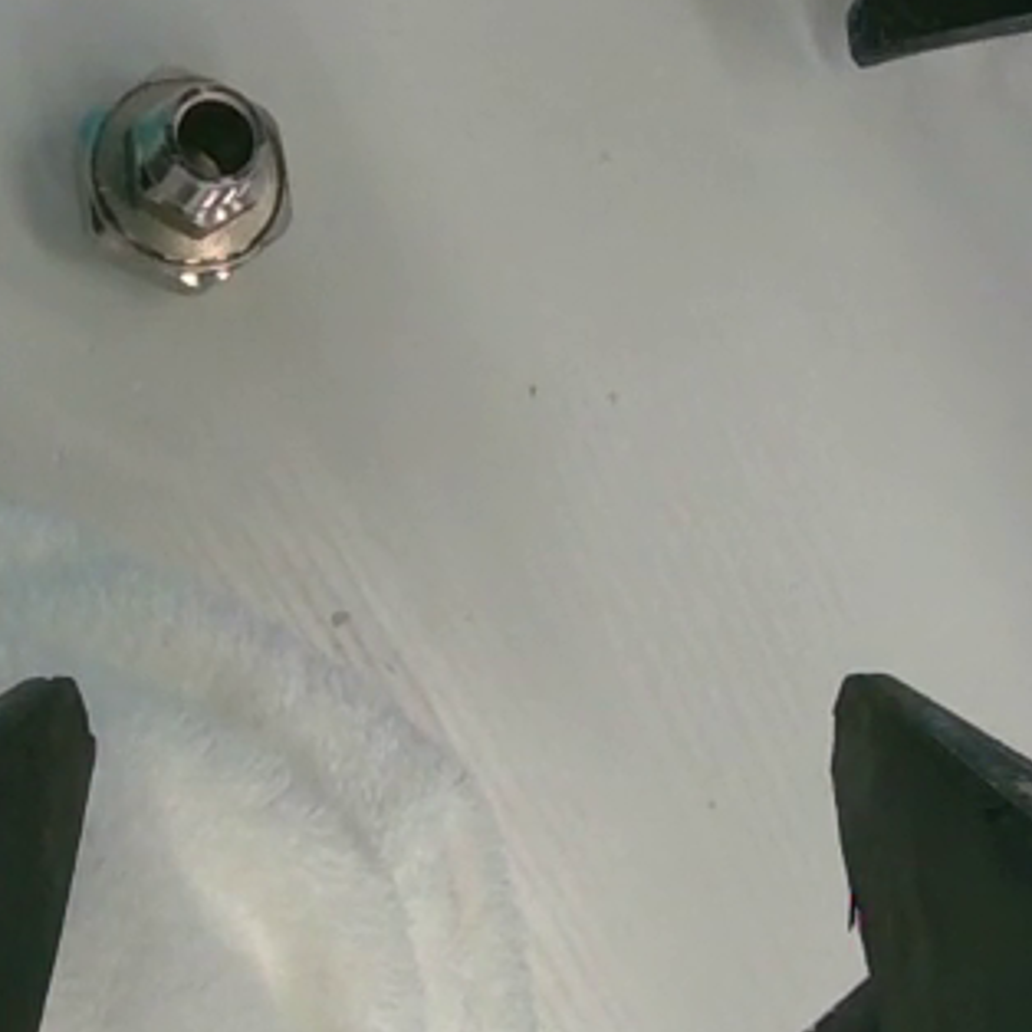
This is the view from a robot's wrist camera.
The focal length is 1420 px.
> Please work out how wide the silver fitting at x=188, y=165 is. Use m. Number only.
0.036
